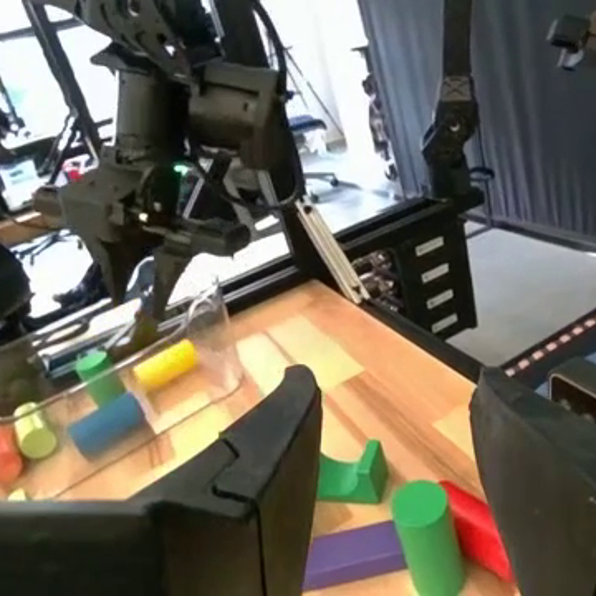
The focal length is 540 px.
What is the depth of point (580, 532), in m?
0.065
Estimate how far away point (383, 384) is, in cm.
45.8
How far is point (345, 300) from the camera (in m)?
0.616
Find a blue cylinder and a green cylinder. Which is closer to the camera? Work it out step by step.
Blue cylinder: pixel (113, 422), depth ≈ 45.3 cm
Green cylinder: pixel (422, 515), depth ≈ 25.9 cm
Depths: 25.9 < 45.3
Closer to the camera: green cylinder
